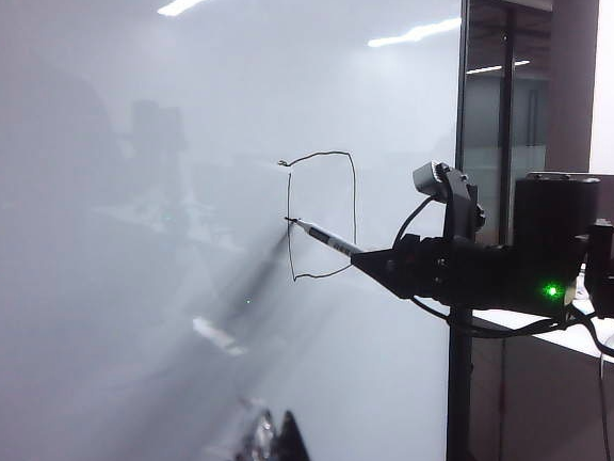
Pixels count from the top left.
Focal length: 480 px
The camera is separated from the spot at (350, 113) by 57.8 centimetres.
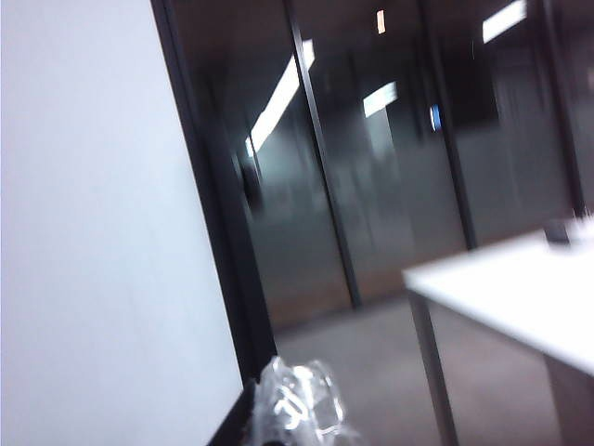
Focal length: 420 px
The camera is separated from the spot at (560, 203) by 322.7 centimetres.
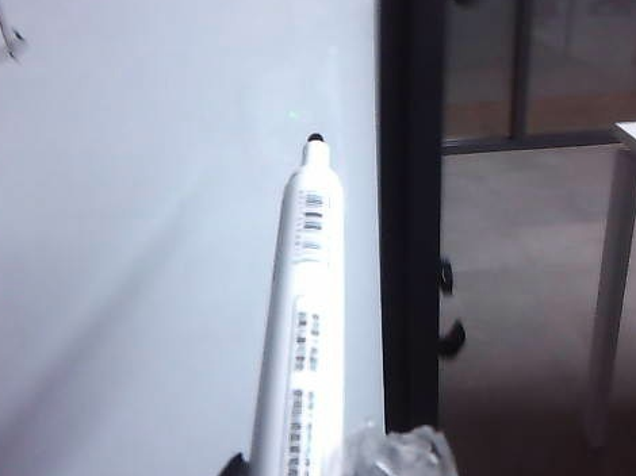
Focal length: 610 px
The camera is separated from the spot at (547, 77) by 299.0 centimetres.
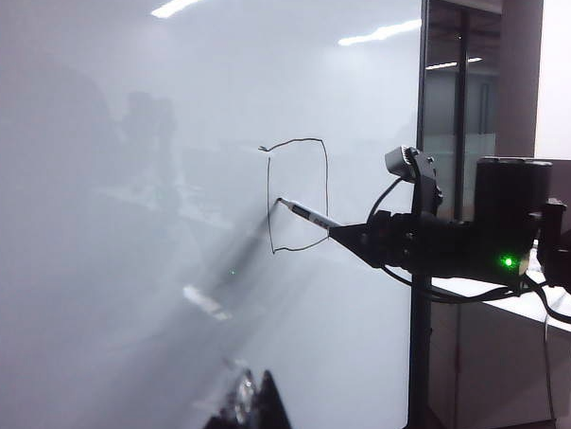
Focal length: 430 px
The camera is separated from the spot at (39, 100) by 38.5 centimetres.
